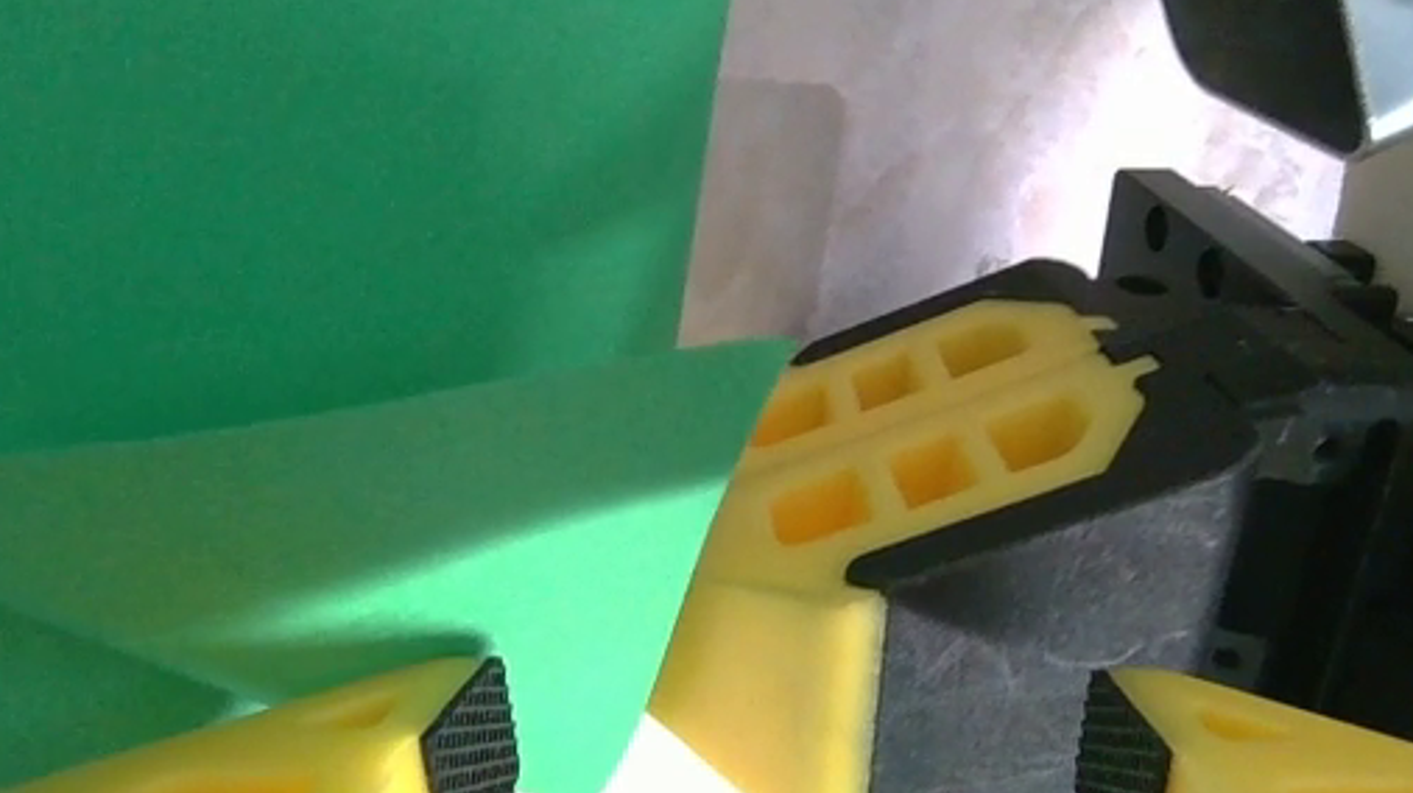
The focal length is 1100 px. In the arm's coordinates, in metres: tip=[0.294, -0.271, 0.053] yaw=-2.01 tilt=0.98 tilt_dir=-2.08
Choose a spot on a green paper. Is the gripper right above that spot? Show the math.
Green paper: pixel (512, 517)
Where the gripper would land: (485, 545)
Offset right in the picture ≈ -0.011 m, after correcting for the viewing angle (in raw pixels, the point is right of the landing spot)
Offset up in the picture ≈ 0.019 m
Picture right, in the arm's axes = (cos(yaw), sin(yaw)) = (cos(-2.01), sin(-2.01)) = (-0.425, -0.905)
Picture up, in the arm's axes = (-sin(yaw), cos(yaw)) = (0.905, -0.425)
Move = offset right · picture right + offset up · picture up = -0.011 · (-0.425, -0.905) + 0.019 · (0.905, -0.425) = (0.022, 0.002) m
Target = tip + move = (0.294, -0.271) + (0.022, 0.002) = (0.316, -0.269) m
Length of the move = √(0.022² + 0.002²) = 0.022 m
Lined up (within 0.02 m)? 0.022 ≥ 0.02, so no
